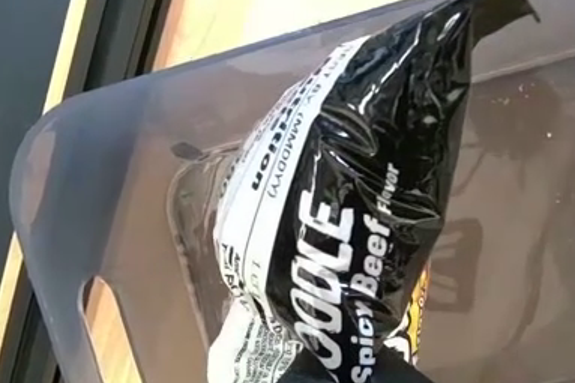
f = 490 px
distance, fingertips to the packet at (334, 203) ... 3.9 centimeters
